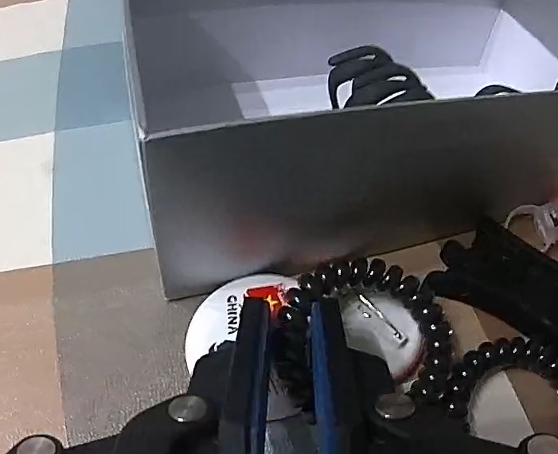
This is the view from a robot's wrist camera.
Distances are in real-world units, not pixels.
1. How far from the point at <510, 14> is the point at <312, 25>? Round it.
Just about 10 cm.
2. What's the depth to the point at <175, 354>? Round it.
The point at <175, 354> sits about 13 cm away.
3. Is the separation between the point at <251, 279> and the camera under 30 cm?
yes
